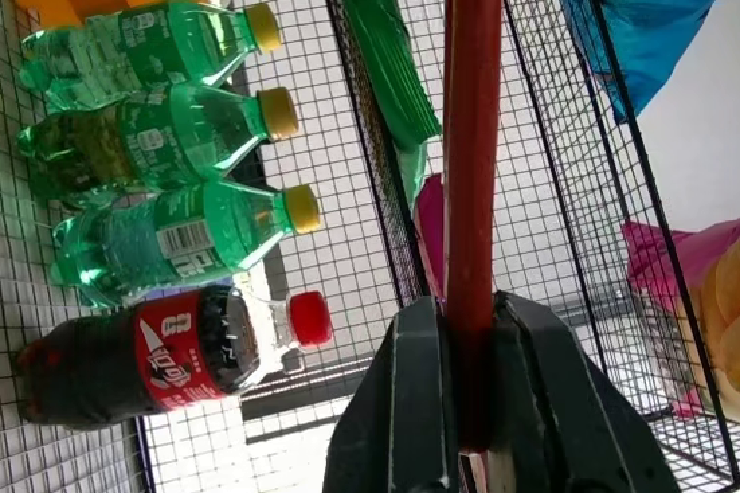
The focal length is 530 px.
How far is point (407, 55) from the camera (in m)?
0.203
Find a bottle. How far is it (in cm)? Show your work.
Position in the image: (192, 235)
Endpoints: (50, 271), (317, 206)
Size in pixels = sqrt((317 - 50)^2 + (271 - 206)^2) = 275 px
True size: about 16.0 cm
Distance = focal length * true size / size in pixels = 530 * 16.0 / 275 = 30.8 cm
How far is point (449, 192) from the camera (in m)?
0.080
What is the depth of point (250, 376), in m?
0.274
